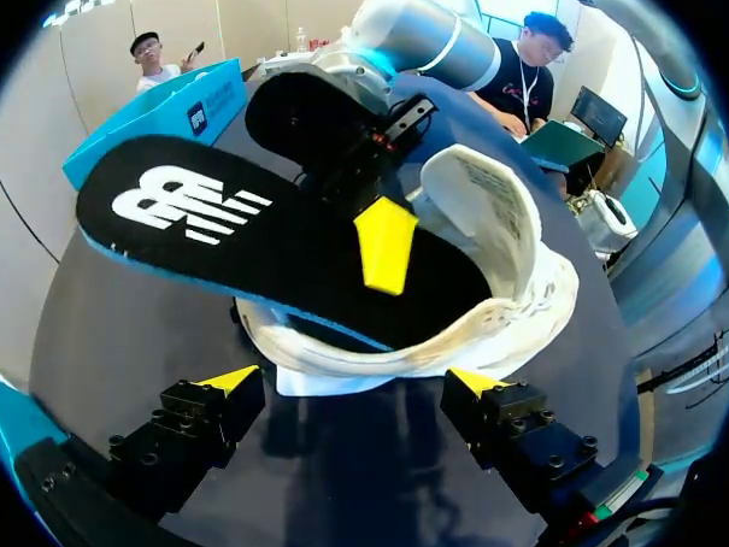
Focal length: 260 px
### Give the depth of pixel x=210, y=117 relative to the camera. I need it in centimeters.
34 cm

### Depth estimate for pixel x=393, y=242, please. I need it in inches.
4 in

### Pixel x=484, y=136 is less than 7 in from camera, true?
nope

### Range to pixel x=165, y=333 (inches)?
7 in

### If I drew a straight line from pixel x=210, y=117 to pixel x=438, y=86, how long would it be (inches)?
27 in

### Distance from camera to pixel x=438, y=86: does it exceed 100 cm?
nope

